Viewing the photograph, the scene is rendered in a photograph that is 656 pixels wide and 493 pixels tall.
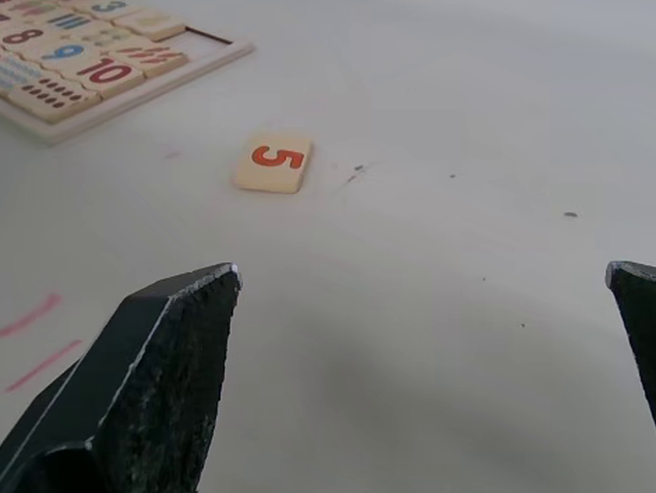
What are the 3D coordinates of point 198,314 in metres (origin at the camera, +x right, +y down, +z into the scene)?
(-0.020, 0.010, 0.083)

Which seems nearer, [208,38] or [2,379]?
[2,379]

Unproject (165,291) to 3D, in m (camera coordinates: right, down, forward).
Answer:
(-0.023, 0.006, 0.080)

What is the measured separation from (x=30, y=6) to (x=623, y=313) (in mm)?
396

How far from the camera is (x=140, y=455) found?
0.211 feet

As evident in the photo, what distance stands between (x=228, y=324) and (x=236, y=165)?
146 millimetres

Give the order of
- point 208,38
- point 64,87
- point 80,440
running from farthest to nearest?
point 208,38
point 64,87
point 80,440

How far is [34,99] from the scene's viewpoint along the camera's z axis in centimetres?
26.7

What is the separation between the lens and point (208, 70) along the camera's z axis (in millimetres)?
297

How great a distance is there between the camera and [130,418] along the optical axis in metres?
0.063

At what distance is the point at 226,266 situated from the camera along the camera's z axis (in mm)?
98

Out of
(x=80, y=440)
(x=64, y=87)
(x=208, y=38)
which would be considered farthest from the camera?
(x=208, y=38)

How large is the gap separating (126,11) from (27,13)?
60 mm

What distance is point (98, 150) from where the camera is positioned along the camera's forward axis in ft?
0.798

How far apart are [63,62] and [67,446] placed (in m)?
0.289

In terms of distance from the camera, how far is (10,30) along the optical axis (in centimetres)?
32.7

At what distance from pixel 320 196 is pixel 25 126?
14.4 centimetres

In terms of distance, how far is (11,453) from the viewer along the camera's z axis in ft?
0.192

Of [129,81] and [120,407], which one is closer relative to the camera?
[120,407]

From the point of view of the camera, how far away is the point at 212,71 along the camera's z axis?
0.297 meters

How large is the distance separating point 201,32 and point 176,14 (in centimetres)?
3.7

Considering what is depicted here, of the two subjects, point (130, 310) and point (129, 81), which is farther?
point (129, 81)

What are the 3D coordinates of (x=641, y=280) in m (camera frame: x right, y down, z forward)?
(0.053, 0.006, 0.087)
